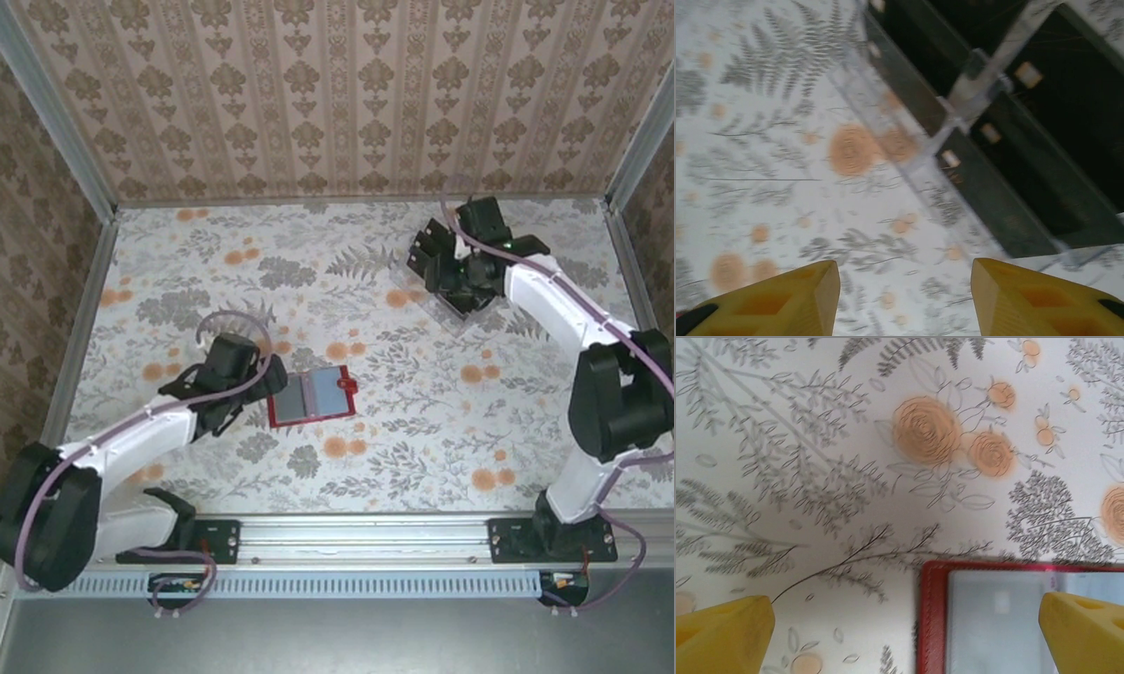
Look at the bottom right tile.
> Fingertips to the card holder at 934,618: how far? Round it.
0.05 meters.
